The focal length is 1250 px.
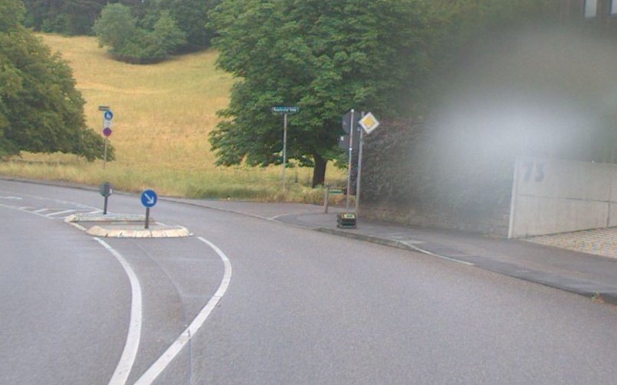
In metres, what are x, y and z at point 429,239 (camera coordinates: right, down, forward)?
(2.83, 1.03, 28.89)

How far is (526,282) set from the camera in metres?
19.3

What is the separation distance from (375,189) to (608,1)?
8774mm

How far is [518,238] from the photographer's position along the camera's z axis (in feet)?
93.6

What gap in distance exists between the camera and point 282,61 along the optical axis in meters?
57.4

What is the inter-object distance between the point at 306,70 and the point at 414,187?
866 inches

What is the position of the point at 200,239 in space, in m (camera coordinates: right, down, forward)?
(-2.60, 1.08, 30.55)

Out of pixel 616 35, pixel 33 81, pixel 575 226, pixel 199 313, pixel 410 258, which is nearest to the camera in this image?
pixel 199 313

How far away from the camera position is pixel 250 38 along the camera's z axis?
5551 cm

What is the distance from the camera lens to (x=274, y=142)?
58771 millimetres

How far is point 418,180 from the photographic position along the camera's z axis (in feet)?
111

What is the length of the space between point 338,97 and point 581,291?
37.2m

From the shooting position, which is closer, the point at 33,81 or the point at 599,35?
the point at 599,35

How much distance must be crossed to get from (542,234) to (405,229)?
17.6ft

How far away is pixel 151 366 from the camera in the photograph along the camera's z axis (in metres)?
10.7

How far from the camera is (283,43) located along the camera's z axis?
54763 millimetres

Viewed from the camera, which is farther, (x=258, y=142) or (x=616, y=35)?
(x=258, y=142)

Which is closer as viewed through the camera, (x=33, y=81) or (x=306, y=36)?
(x=306, y=36)

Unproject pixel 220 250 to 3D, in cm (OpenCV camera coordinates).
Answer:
(-184, 116, 2630)

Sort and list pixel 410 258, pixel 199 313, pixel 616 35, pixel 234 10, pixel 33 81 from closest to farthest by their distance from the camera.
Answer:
pixel 199 313 → pixel 410 258 → pixel 616 35 → pixel 234 10 → pixel 33 81

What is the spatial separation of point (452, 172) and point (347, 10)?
983 inches

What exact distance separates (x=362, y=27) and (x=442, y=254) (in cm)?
3090

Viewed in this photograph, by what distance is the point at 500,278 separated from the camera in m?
20.1
